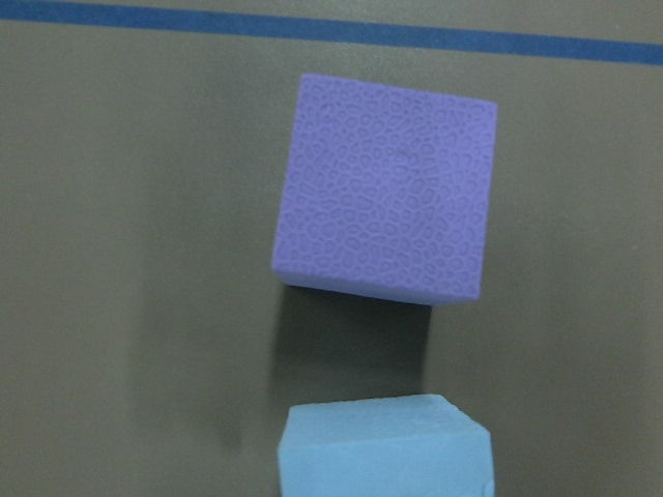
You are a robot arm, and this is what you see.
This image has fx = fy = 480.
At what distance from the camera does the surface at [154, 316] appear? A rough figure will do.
In this image, the depth of the surface at [154, 316] is roughly 19 cm.
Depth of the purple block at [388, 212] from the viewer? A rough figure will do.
The distance from the camera to the purple block at [388, 212] is 14 cm.
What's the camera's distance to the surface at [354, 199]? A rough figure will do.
The image puts the surface at [354, 199] at a depth of 14 cm.
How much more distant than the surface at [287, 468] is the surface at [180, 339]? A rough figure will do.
The additional distance from the camera to the surface at [180, 339], beyond the surface at [287, 468], is 7 cm.
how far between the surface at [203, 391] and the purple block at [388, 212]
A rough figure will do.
The estimated distance from the purple block at [388, 212] to the surface at [203, 391] is 11 cm.
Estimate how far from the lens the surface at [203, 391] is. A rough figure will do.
The surface at [203, 391] has a depth from the camera of 19 cm.
